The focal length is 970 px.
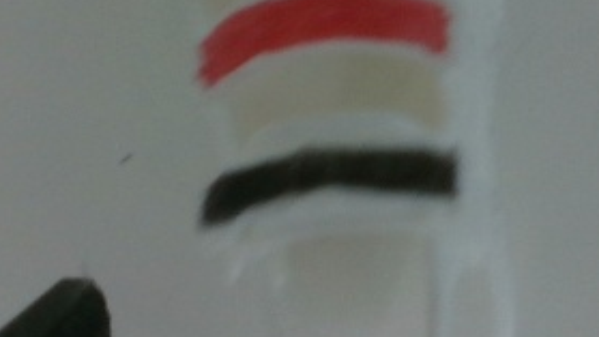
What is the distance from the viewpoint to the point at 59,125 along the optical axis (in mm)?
199

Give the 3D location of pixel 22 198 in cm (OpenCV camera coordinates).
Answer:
(-5.8, 0.6, 20.5)

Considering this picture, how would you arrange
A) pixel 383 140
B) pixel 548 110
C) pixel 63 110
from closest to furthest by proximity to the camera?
1. pixel 383 140
2. pixel 548 110
3. pixel 63 110

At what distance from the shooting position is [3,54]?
19.8 centimetres

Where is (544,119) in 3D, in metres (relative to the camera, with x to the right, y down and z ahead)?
(0.045, -0.009, 0.178)

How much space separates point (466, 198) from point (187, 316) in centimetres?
6.3

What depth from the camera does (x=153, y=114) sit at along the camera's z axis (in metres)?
0.20

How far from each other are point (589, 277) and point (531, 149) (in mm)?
27

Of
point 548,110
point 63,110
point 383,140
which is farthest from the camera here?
point 63,110

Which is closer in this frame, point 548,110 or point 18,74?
point 548,110

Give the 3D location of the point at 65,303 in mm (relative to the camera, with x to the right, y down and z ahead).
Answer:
(-26, 15, 109)

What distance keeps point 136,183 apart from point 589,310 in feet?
0.30

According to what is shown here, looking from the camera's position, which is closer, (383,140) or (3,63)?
(383,140)

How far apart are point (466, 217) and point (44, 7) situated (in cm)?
9.3

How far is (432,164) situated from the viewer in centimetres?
13.9

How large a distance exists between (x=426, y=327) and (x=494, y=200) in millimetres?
27

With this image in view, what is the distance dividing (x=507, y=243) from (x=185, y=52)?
72 millimetres

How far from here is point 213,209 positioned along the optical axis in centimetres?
15.0

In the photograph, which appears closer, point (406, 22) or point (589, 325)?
point (406, 22)

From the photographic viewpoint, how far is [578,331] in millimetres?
187

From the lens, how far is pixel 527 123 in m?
0.18

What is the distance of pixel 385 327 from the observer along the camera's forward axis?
0.19m

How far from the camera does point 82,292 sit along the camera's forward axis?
0.11 meters
